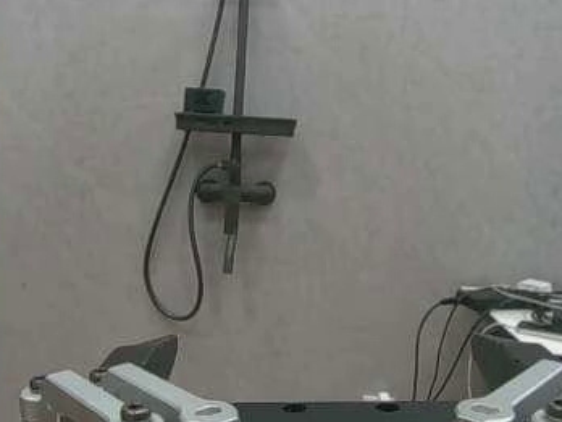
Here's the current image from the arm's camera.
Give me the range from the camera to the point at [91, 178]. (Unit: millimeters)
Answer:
1593 millimeters.
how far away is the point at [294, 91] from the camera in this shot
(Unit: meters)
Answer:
1.563 meters.
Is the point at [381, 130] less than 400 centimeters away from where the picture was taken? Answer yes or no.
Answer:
Yes.
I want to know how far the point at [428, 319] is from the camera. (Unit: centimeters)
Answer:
161.1 centimeters.
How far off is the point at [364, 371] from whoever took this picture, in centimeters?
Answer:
163.7 centimeters.
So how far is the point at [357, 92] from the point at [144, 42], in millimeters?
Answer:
537 millimeters.
